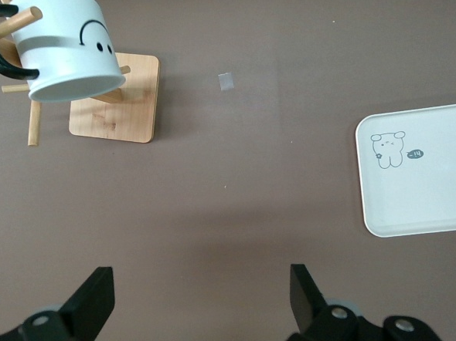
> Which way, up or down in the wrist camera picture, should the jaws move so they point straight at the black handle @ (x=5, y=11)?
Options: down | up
up
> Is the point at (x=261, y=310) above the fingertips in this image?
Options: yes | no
no
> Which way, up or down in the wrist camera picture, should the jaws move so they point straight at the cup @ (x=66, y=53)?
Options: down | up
up
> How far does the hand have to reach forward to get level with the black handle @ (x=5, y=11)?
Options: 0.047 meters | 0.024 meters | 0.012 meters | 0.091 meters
0.091 meters
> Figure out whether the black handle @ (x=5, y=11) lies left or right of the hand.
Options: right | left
left
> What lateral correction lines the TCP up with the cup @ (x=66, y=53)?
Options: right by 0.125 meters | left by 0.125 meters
left by 0.125 meters
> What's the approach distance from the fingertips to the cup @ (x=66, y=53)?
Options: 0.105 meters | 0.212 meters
0.105 meters
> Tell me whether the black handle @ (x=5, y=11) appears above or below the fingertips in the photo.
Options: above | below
above
